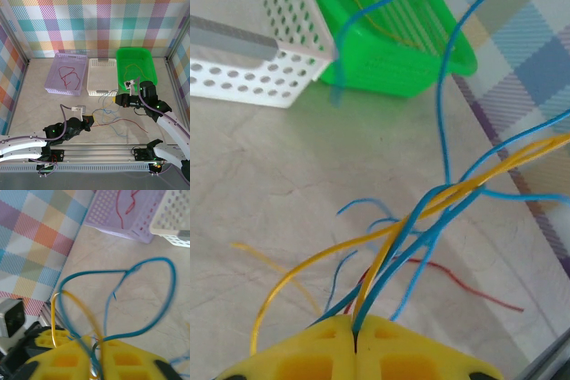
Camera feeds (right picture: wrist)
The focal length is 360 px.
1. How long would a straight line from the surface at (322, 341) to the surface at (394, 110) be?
approximately 0.450 m
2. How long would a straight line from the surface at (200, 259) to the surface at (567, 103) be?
approximately 0.645 m
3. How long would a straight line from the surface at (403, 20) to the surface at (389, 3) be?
approximately 0.045 m
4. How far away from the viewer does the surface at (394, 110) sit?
approximately 0.501 m
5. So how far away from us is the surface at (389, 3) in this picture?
approximately 0.589 m
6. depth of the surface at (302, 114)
approximately 0.374 m
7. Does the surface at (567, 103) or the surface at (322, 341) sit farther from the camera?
the surface at (567, 103)
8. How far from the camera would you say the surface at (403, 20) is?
approximately 0.573 m
